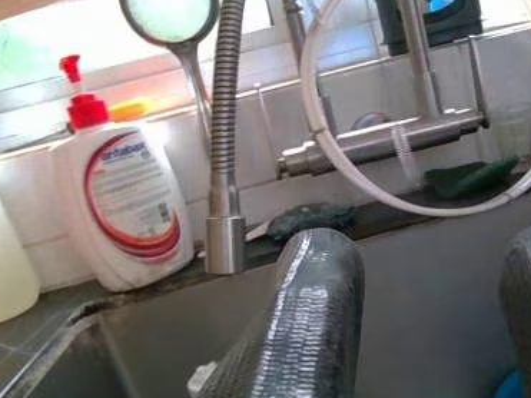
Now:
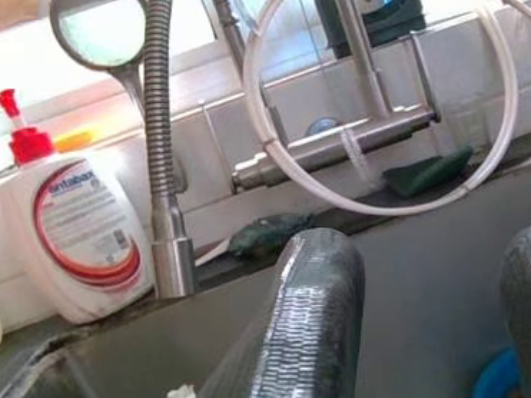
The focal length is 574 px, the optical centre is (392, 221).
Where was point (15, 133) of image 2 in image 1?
[74, 99]
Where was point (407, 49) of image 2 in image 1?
[462, 52]
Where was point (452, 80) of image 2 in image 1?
[504, 88]
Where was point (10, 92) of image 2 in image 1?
[75, 58]
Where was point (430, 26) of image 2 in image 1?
[486, 32]
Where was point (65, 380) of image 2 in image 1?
[97, 345]
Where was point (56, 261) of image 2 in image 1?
[101, 227]
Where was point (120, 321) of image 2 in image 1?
[155, 293]
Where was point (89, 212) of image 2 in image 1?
[137, 182]
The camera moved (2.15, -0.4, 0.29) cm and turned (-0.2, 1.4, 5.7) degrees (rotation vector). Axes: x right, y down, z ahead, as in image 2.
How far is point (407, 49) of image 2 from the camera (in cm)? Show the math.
Same point in image 1: (462, 52)
Lens distortion: small
With the camera's turn undone = (462, 52) rotated by (0.2, -1.4, -5.7) degrees = (431, 45)
Shift in x = 431 − 407 = 24 px
Pixels from centre = 431 − 392 = 39 px
Depth = (focal length × move right − pixels from centre × move ahead) / shift = (574 × 2.15 − 39 × 0.29) / 24 = (1234.1 − 11.31) / 24 = 1222.79 / 24 = 50.9 cm
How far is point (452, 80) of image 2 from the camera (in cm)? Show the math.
Same point in image 1: (504, 88)
Lens distortion: small
With the camera's turn undone = (504, 88) rotated by (0.2, -1.4, -5.7) degrees = (476, 77)
Shift in x = 476 − 452 = 24 px
Pixels from centre = 476 − 392 = 84 px
Depth = (focal length × move right − pixels from centre × move ahead) / shift = (574 × 2.15 − 84 × 0.29) / 24 = (1234.1 − 24.36) / 24 = 1209.74 / 24 = 50.4 cm
